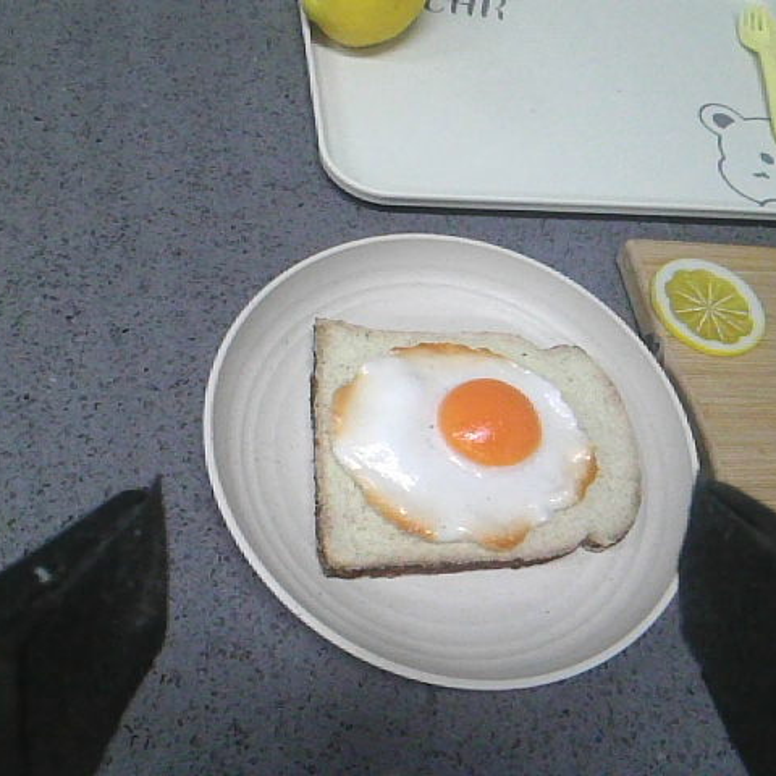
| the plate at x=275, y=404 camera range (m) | 0.32 |
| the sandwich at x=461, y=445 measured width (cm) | 13 |
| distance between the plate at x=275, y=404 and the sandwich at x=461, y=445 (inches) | 3 |
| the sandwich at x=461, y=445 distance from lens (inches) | 12 |
